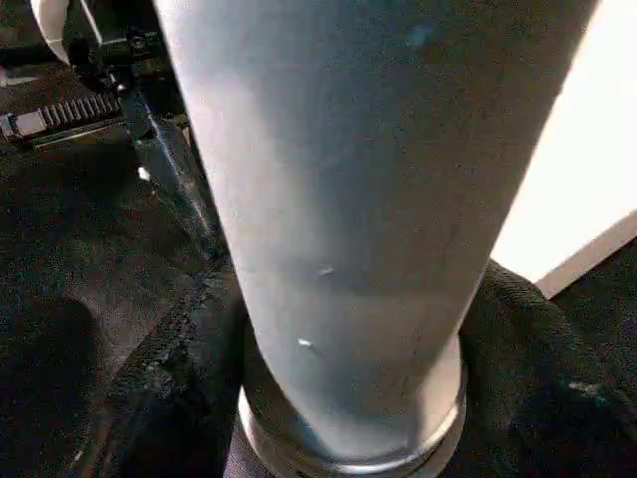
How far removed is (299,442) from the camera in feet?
0.272

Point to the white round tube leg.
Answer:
(347, 229)

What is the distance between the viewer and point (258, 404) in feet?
0.271

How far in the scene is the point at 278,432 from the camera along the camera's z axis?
0.083 meters

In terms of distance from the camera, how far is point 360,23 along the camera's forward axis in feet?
0.116
